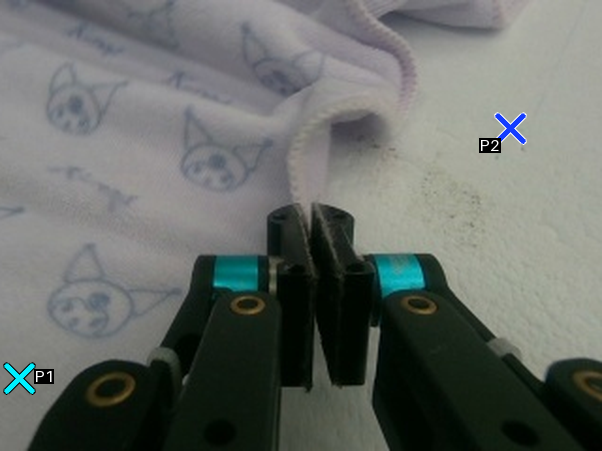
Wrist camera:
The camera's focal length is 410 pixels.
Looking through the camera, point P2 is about 148 mm away.
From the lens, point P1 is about 94 mm away.
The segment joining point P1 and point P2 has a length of 167 mm.
